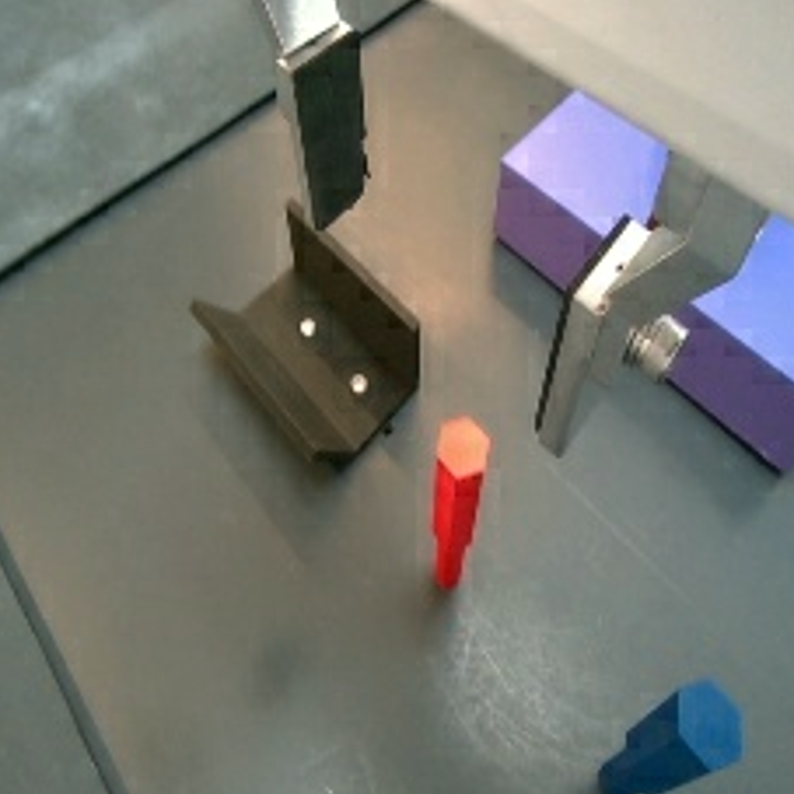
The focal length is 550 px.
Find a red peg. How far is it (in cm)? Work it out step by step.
Pixel: (459, 466)
Opposite edges: (436, 500), (478, 504)
Size in the image = sqrt((478 - 436)^2 + (504 - 500)^2) = 42 px
Real size: about 1.8 cm
Distance = focal length * real size / size in the image = 550 * 1.8 / 42 = 23.6 cm
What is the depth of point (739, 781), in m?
0.261
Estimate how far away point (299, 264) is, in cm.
39.1
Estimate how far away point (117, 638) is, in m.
0.289
